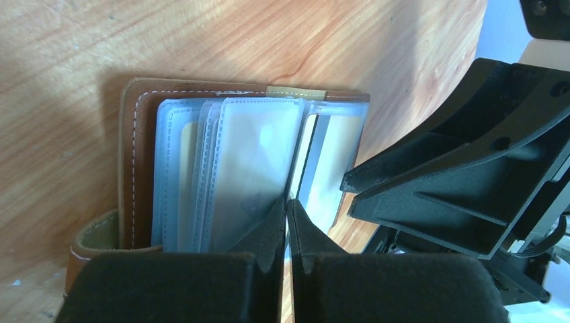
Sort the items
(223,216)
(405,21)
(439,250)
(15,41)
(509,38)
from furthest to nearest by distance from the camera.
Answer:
1. (509,38)
2. (439,250)
3. (405,21)
4. (223,216)
5. (15,41)

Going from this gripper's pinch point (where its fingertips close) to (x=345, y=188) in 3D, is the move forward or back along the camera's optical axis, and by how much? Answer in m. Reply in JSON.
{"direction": "forward", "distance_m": 0.040}

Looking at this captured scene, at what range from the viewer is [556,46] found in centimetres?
17.2

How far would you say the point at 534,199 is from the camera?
155 millimetres

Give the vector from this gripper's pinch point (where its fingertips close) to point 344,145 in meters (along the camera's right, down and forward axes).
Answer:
(0.033, -0.030, 0.025)

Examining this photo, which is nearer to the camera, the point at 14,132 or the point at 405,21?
the point at 14,132

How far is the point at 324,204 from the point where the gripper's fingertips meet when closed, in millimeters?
41

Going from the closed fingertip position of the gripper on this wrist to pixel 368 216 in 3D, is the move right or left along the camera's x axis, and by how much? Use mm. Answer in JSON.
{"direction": "right", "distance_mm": 45}

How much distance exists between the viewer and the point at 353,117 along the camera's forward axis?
0.568 feet

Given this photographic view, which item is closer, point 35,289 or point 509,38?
point 35,289

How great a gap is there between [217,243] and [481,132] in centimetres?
17.0

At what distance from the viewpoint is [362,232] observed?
0.999 feet

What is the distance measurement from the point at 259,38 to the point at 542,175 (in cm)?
14.7

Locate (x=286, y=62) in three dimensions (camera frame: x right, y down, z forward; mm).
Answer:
(-2, -45, 129)

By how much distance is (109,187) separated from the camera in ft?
0.29

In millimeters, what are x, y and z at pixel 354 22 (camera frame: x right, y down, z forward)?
(35, -78, 159)

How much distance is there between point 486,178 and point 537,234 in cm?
4.3

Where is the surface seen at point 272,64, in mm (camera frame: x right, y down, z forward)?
(-8, -43, 124)

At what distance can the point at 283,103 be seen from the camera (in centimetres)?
12.2

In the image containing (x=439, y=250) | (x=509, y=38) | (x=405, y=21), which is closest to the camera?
(x=405, y=21)

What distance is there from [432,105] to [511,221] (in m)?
0.22

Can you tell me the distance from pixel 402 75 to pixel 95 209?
0.758 feet

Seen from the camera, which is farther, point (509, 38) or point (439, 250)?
point (509, 38)

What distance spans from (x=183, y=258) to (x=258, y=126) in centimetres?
8.4

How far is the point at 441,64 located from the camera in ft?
1.01

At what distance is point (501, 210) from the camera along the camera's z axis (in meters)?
0.15

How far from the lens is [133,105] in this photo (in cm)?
8.3
